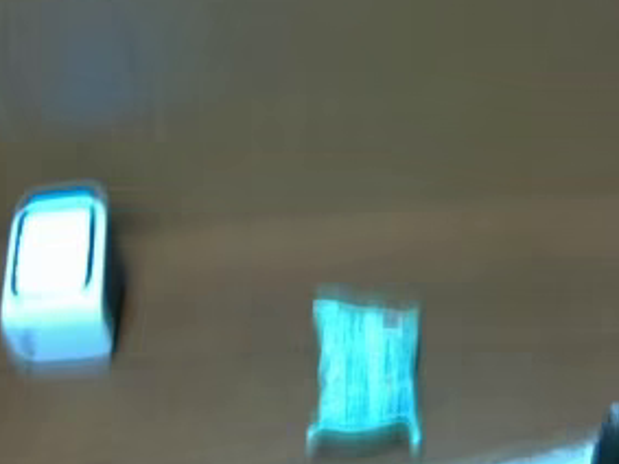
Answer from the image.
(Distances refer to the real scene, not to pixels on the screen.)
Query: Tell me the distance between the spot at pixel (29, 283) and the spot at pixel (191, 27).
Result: Straight line: 25.6 cm.
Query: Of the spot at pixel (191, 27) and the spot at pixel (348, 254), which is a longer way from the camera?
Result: The spot at pixel (348, 254) lies farther out.
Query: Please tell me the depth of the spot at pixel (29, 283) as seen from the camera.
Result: Somewhere near 59.0 cm.
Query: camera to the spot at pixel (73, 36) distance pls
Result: 57.2 cm from the camera.
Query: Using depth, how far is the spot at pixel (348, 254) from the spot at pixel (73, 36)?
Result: That's roughly 31.1 cm.
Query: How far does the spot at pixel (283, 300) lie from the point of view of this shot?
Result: About 63.4 cm from the camera.
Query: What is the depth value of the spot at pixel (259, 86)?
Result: Its depth is about 60.9 cm.
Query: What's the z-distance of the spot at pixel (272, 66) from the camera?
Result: 59.4 cm.
